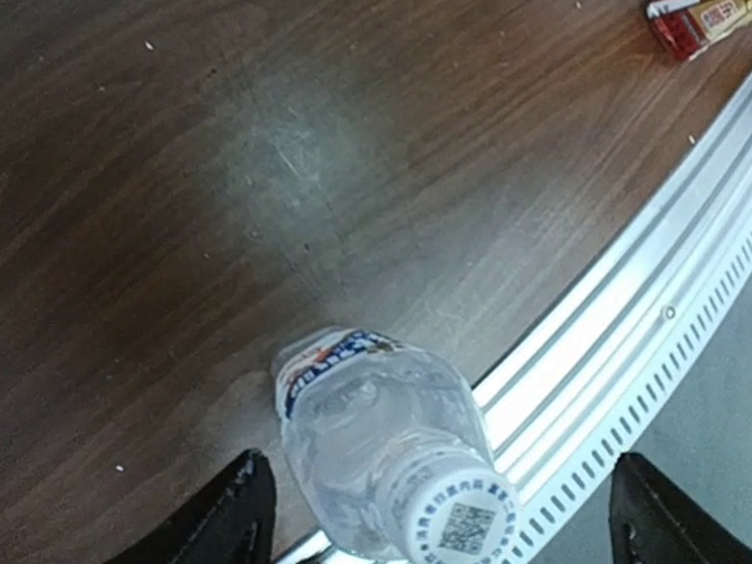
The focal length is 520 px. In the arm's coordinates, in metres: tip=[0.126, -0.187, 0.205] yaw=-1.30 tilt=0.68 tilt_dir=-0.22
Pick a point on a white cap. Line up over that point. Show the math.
White cap: pixel (451, 507)
Going straight down, the gripper lands at: (416, 460)
Gap right in the image ≈ 0.006 m
Gap up in the image ≈ -0.010 m
Image right, in the arm's axes = (cos(yaw), sin(yaw)) = (cos(-1.30), sin(-1.30)) = (0.267, -0.964)
Image up, in the arm's axes = (-sin(yaw), cos(yaw)) = (0.964, 0.267)
Move = gap right * image right + gap up * image up = 0.006 * (0.267, -0.964) + (-0.010) * (0.964, 0.267) = (-0.008, -0.008) m
Goal = tip + move = (0.126, -0.187) + (-0.008, -0.008) = (0.118, -0.195) m
Length of the move = sqrt((-0.008)^2 + (-0.008)^2) = 0.011 m
Already lined up (within 0.02 m)? 0.011 < 0.02, so yes
